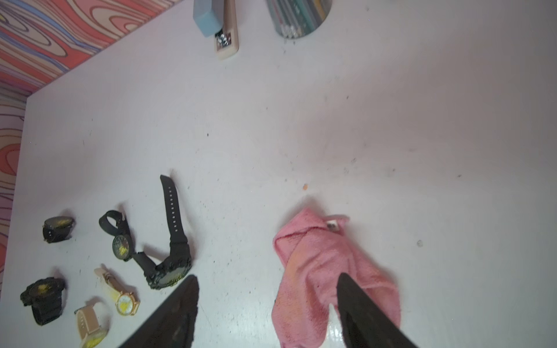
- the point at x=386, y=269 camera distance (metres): 0.204
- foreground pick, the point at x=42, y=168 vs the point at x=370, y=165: point at x=370, y=165
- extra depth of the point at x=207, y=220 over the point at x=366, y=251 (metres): 0.080
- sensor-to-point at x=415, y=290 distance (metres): 0.193
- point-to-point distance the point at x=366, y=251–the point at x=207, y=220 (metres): 0.215
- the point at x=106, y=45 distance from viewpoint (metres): 0.488
